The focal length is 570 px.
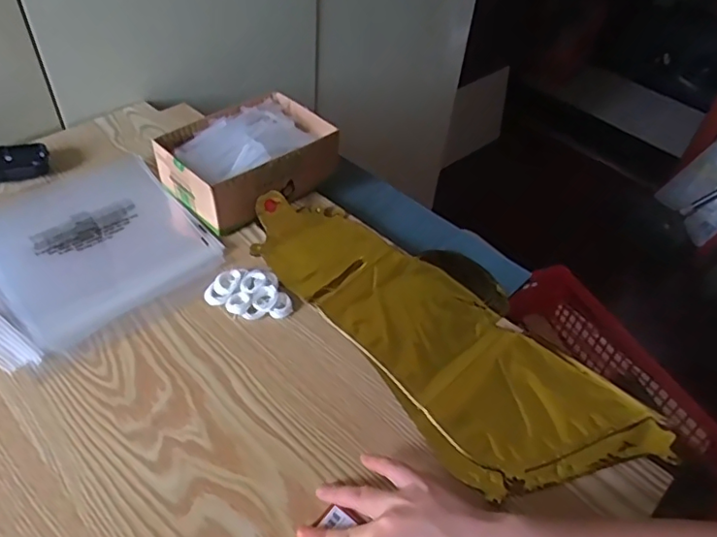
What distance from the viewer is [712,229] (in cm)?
195.8

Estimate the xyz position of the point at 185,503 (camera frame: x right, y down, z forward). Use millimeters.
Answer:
(-132, 180, 427)

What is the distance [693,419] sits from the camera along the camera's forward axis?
33.75 inches

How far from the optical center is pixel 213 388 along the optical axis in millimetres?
500

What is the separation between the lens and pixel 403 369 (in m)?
0.53

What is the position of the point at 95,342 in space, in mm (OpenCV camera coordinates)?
(-250, 70, 527)

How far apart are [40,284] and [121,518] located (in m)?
0.27

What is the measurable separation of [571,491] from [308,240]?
356 mm

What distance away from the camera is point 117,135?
0.77 m

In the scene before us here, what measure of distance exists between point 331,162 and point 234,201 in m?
0.14

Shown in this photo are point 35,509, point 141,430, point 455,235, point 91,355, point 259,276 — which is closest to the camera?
point 35,509

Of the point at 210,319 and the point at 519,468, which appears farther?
the point at 210,319

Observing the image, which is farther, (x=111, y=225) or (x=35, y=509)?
(x=111, y=225)

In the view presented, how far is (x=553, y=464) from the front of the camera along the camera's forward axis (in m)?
0.47

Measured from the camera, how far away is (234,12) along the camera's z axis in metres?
0.94

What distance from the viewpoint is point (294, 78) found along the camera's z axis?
3.435 feet

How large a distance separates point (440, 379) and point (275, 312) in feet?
0.57

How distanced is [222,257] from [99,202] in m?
0.18

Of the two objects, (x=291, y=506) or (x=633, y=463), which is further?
(x=633, y=463)

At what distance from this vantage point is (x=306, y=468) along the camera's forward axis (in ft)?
1.50

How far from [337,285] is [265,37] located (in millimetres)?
592

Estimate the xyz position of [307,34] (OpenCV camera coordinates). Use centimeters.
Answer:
(-9.4, -42.4, 101.9)

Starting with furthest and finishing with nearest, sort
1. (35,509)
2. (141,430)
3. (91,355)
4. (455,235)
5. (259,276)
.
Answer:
1. (455,235)
2. (259,276)
3. (91,355)
4. (141,430)
5. (35,509)
